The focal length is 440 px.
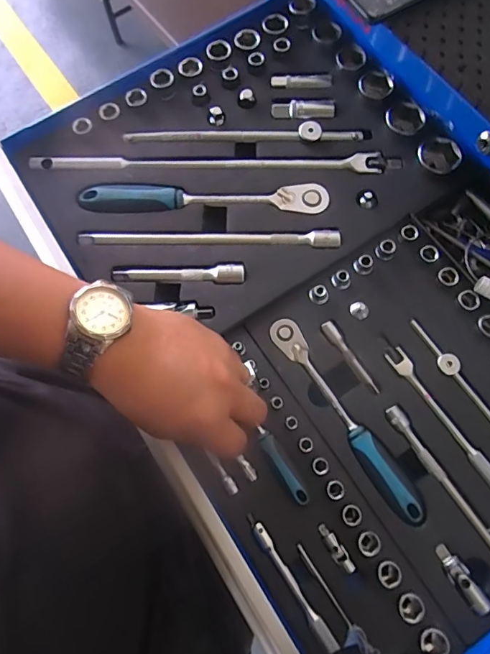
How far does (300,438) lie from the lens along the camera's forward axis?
0.358m

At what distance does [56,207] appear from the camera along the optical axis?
43.6cm

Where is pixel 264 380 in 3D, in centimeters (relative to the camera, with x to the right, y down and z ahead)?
(1.6, 4.4, 37.3)

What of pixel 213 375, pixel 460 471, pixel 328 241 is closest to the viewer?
pixel 213 375

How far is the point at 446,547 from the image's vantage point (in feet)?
1.138

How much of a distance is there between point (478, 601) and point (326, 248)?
0.971ft

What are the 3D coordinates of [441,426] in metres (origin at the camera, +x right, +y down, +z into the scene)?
(0.160, 0.080, 0.368)

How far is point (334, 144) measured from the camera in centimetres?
43.5

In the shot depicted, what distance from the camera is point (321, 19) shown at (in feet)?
1.501

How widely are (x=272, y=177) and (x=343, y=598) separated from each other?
362 mm

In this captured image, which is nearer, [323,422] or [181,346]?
[181,346]

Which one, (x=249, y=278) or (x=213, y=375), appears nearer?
(x=213, y=375)

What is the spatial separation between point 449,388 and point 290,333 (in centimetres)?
13.9

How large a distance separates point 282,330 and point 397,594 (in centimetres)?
21.1

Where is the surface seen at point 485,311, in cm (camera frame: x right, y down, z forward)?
(20.7, -1.4, 38.2)

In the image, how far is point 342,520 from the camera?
1.136ft

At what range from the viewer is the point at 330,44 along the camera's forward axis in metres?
0.458

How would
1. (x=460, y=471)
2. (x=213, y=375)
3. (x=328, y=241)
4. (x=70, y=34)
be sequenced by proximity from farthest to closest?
(x=70, y=34) > (x=328, y=241) > (x=460, y=471) > (x=213, y=375)

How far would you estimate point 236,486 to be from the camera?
0.363 meters

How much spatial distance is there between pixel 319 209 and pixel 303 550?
0.955ft

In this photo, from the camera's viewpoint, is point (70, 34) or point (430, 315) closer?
point (430, 315)

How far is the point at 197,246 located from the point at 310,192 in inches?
4.79

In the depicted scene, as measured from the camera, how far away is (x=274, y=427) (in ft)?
1.204
